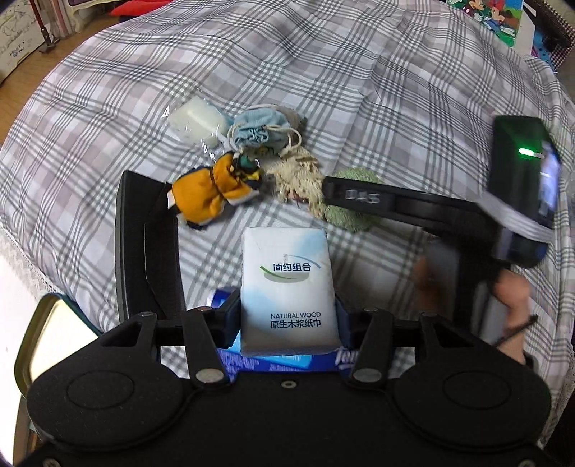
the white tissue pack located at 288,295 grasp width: 47 millimeters
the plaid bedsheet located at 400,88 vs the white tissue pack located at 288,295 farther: The plaid bedsheet
